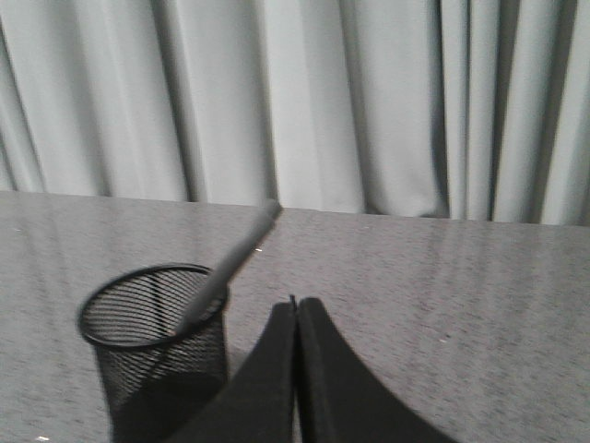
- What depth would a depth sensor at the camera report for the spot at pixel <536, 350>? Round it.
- The depth is 36 cm.
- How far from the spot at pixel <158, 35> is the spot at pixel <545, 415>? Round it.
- Close to 65 cm.
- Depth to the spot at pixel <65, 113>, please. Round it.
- Approximately 72 cm.
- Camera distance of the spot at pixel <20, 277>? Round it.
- About 52 cm.
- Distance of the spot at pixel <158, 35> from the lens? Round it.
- The camera is 66 cm from the spot at pixel <158, 35>.
